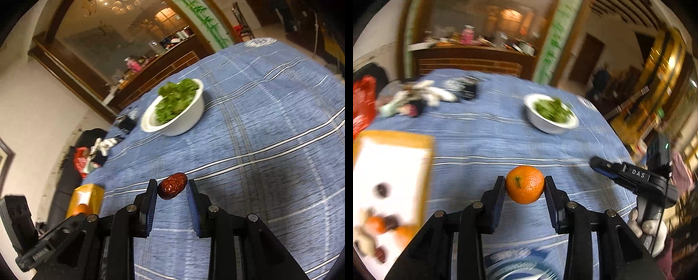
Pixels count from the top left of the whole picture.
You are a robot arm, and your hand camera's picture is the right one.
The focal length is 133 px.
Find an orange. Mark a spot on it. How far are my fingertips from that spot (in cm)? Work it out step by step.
Where the fingertips would meet: at (524, 179), depth ≈ 13.1 cm
Orange: at (525, 184), depth ≈ 10.9 cm
Ahead = object depth - fingertip depth = 10.9 - 13.1 = -2.2 cm
Right of the fingertips ≈ 0.0 cm
Down from the fingertips ≈ -0.1 cm
Total distance = √(ahead² + right² + down²) = √((-2.2)² + 0.0² + (-0.1)²) = 2.2 cm
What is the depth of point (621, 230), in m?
0.045
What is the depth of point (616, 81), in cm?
248.8
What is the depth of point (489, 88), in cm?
42.1
